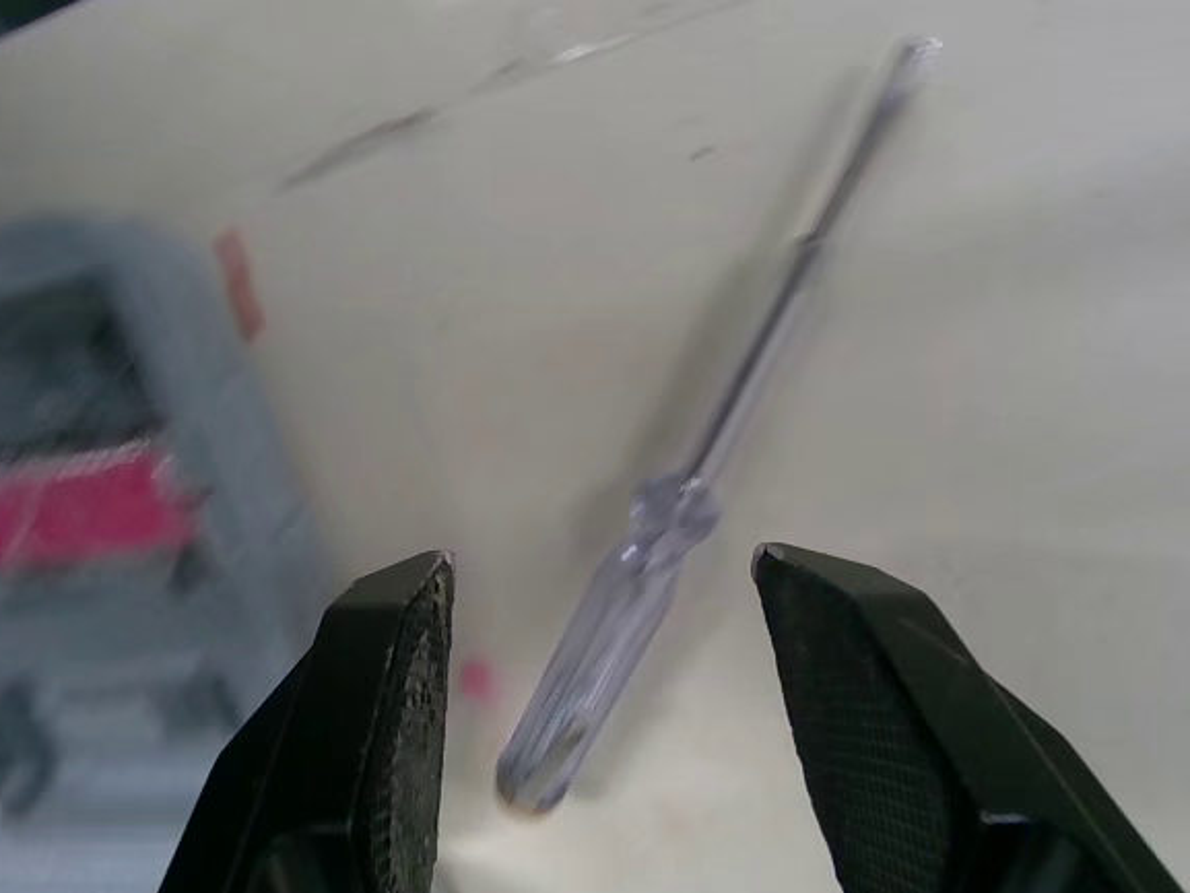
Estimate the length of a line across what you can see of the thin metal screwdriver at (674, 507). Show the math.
True span: about 12.9 cm
Edge pixels: (511, 803), (934, 40)
Span in pixels = sqrt((934 - 511)^2 + (803 - 40)^2) = 872 px
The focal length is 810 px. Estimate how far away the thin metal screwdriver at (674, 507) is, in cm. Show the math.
Distance from the camera = focal length * true span / span in pixels = 810 * 12.9 / 872 = 12.0 cm
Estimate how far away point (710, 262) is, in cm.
10.5
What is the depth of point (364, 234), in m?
0.113
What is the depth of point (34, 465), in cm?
12.8
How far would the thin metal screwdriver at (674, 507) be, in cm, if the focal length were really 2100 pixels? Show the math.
Distance from the camera = focal length * true span / span in pixels = 2100 * 12.9 / 872 = 31.1 cm
